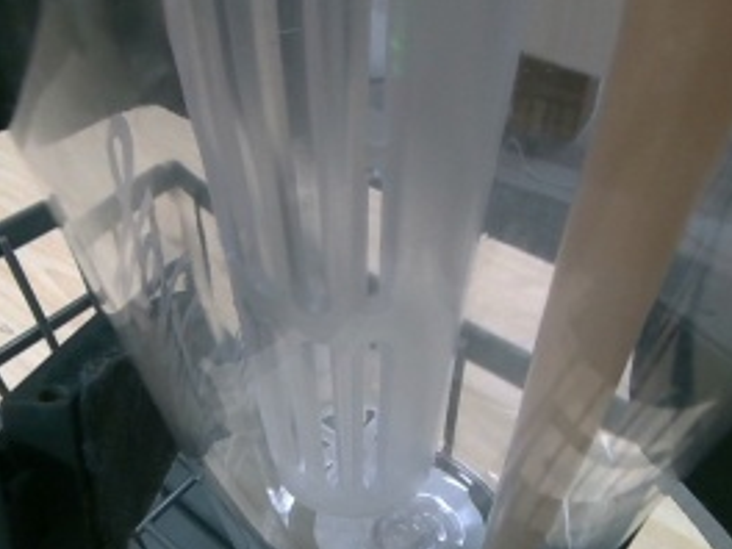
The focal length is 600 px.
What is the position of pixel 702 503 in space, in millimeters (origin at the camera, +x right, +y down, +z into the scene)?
(45, 30, 80)

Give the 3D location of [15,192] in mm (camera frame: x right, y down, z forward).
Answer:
(-215, -50, 365)

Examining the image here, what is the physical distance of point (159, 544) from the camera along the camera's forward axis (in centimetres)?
18.6

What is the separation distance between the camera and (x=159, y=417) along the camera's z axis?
81 millimetres

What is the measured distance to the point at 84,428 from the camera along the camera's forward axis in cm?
6.5

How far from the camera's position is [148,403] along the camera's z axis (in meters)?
0.079

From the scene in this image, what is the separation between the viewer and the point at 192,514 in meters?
0.190

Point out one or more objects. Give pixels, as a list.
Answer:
- cup [353,284]
- tan stick [619,259]

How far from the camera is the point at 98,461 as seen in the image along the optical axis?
2.61 inches

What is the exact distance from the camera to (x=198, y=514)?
189mm

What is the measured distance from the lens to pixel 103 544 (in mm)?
69
